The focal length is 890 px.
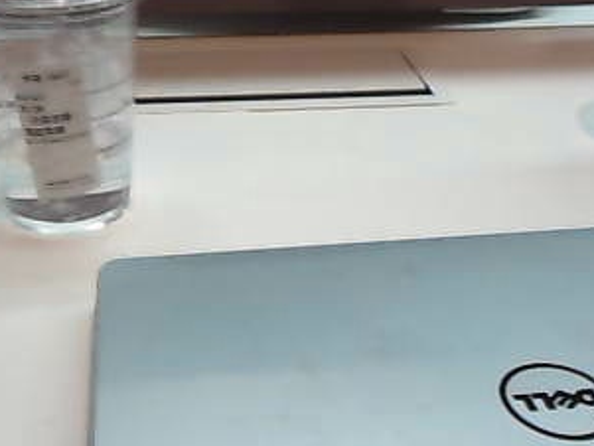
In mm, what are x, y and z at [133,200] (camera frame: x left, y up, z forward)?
(89, 12, 485)

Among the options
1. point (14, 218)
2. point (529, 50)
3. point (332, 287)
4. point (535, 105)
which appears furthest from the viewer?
point (529, 50)

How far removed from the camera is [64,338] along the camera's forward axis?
378mm

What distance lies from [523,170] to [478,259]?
0.466 feet

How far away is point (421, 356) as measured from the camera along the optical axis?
0.344 m

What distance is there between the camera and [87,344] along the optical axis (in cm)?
37.6

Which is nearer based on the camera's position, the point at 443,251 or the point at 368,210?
the point at 443,251

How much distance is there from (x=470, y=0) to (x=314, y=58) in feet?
0.487

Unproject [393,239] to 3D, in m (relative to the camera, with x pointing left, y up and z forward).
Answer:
(-0.049, -0.009, 0.456)

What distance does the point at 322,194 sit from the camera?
19.58 inches

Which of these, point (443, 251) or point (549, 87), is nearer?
point (443, 251)

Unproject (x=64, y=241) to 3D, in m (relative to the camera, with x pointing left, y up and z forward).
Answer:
(0.117, -0.009, 0.446)

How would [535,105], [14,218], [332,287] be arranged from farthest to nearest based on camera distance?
[535,105] > [14,218] > [332,287]

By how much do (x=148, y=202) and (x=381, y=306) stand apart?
0.167 metres

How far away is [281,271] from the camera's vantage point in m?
0.392

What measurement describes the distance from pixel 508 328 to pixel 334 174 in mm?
182

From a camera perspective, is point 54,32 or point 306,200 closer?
point 54,32

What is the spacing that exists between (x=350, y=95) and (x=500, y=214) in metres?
0.181

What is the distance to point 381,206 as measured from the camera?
48.8cm

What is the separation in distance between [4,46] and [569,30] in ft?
1.706

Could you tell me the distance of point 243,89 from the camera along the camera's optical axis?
627 mm

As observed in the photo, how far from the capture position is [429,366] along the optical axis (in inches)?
13.36

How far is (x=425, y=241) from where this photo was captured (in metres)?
0.416
